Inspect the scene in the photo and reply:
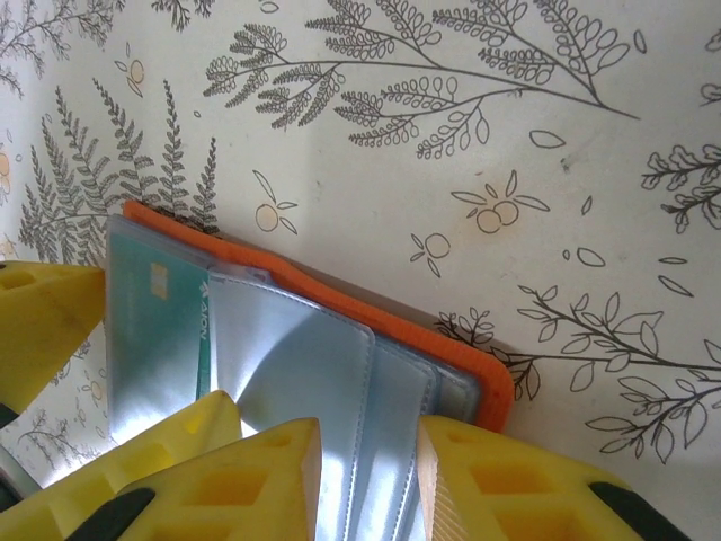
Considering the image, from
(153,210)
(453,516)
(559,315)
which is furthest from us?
(153,210)

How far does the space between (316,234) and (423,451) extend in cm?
6.0

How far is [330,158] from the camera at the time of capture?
4.32 inches

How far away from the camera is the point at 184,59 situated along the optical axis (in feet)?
0.434

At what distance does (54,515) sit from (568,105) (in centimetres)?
13.1

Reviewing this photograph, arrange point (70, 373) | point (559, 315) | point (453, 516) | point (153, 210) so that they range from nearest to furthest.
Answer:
1. point (453, 516)
2. point (559, 315)
3. point (153, 210)
4. point (70, 373)

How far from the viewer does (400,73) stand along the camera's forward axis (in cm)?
9.6

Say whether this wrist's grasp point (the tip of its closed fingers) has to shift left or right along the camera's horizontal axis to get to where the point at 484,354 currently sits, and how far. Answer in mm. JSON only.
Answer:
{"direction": "right", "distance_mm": 24}

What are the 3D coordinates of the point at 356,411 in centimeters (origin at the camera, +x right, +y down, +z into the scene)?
(-0.2, 3.5, 10.9)

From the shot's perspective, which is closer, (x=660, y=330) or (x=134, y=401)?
(x=660, y=330)

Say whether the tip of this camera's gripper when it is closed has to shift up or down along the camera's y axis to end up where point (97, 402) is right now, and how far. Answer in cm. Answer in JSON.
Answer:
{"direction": "down", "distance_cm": 2.7}

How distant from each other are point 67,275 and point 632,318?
0.583ft

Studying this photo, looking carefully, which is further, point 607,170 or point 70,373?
point 70,373

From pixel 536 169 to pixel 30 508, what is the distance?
12.3 cm

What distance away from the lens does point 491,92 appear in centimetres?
8.6

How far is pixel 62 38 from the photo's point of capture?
0.548ft

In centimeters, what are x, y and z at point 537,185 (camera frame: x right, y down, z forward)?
(3.4, -1.6, 8.5)

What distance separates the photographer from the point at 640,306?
0.079m

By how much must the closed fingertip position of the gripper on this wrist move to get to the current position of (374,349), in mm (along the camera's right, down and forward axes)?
(1, -17, 10)

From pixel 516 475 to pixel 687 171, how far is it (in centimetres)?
5.7

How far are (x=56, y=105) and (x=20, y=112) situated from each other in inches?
1.37

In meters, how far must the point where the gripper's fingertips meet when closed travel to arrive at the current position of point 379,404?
0.012

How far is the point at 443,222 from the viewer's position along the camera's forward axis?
96 millimetres

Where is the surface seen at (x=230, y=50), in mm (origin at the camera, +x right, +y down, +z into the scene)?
(-37, -61, 122)

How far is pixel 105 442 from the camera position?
208mm

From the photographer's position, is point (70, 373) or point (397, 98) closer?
point (397, 98)

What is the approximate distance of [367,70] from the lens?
0.100 metres
